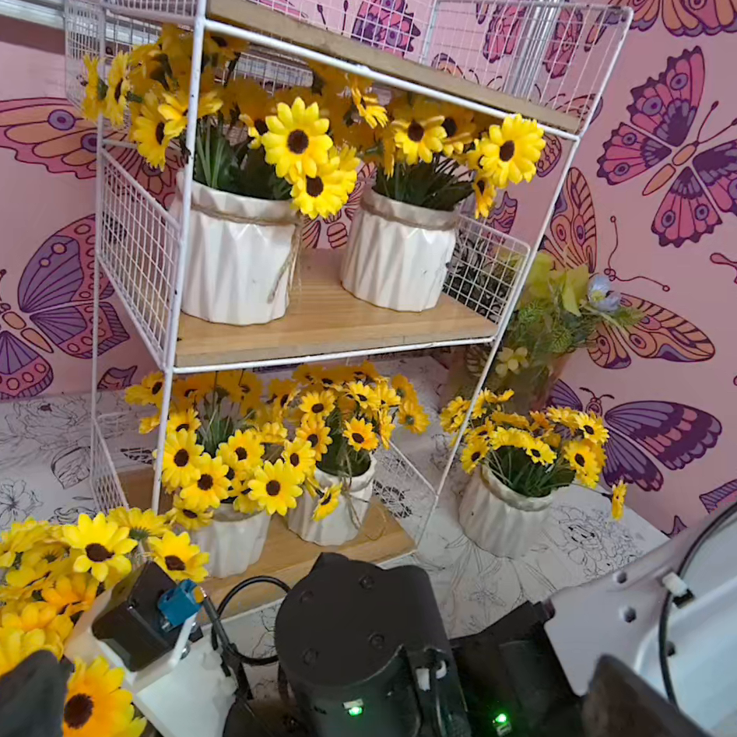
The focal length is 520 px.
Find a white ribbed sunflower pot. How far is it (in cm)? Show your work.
Pixel: (405, 238)
Edge pixels: (349, 239), (446, 268)
Span in pixels = √((446 - 349)² + (268 - 239)²) = 101 px
Real span ≈ 8.5 cm
Distance = focal length × real span / span in pixels = 520 × 8.5 / 101 = 43.8 cm
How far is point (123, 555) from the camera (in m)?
0.276
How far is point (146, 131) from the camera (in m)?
0.320
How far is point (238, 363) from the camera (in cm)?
33.5
